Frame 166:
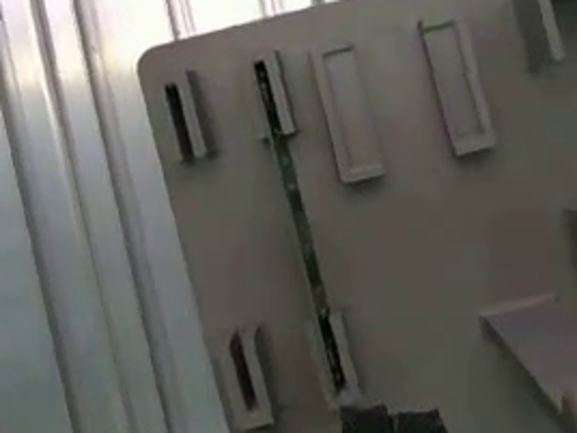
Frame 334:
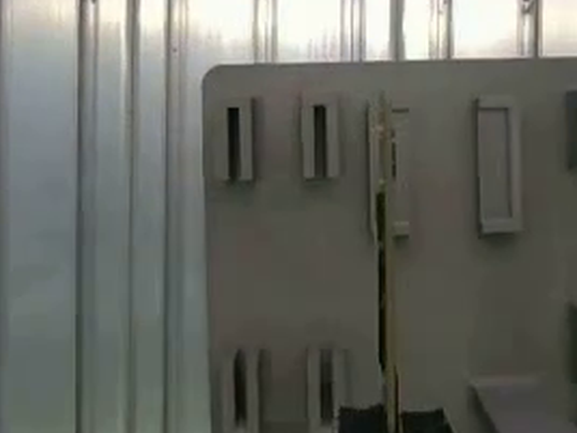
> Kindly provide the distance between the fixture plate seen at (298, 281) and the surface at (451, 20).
0.135 m
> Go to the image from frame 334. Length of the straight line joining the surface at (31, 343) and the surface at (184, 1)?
0.171 m
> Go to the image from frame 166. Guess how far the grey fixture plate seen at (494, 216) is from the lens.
0.357 m
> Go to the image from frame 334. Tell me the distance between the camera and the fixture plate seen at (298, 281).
0.383 m
